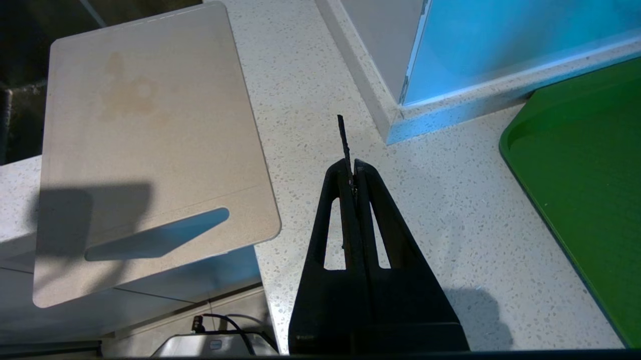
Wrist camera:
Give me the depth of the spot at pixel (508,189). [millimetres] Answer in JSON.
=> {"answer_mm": 342}
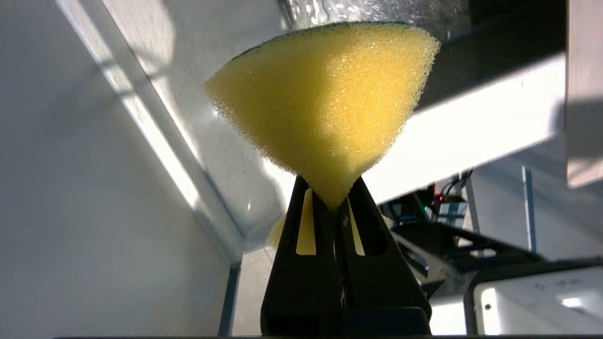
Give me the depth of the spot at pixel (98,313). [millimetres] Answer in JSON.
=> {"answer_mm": 250}
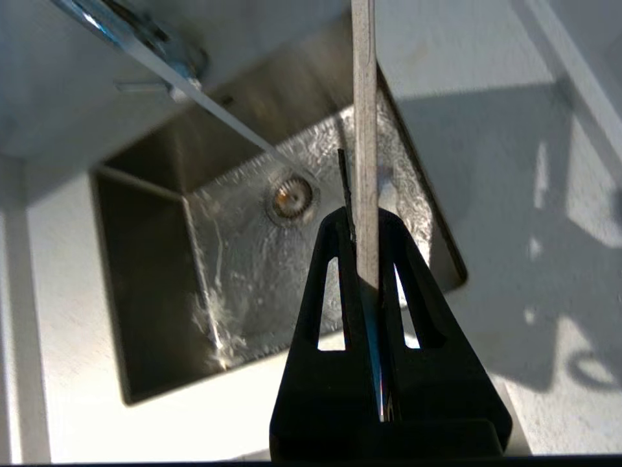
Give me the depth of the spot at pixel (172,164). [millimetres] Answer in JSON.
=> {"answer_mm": 816}
